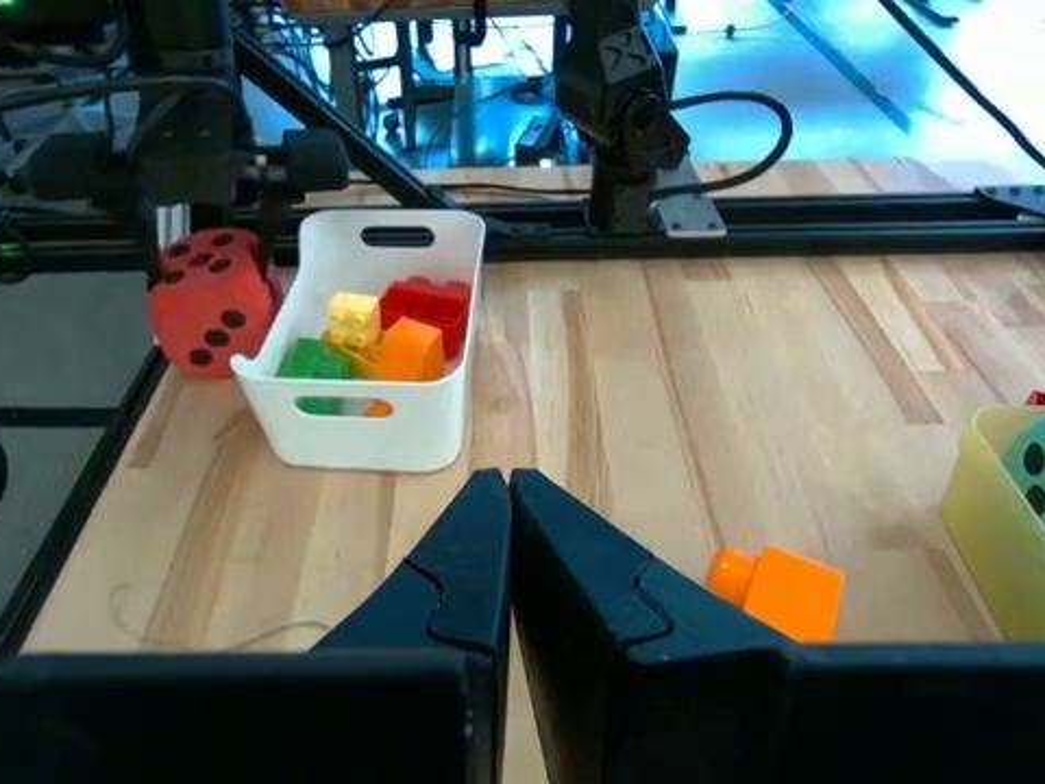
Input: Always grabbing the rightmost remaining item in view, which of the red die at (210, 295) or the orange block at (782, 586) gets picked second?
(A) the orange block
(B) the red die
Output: (B) the red die
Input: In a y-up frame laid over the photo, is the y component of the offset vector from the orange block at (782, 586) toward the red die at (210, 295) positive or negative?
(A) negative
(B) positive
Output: (B) positive
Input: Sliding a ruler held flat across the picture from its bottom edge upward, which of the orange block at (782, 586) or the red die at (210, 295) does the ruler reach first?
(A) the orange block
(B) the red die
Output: (A) the orange block
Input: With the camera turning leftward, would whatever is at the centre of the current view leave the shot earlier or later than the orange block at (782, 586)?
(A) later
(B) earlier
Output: (A) later
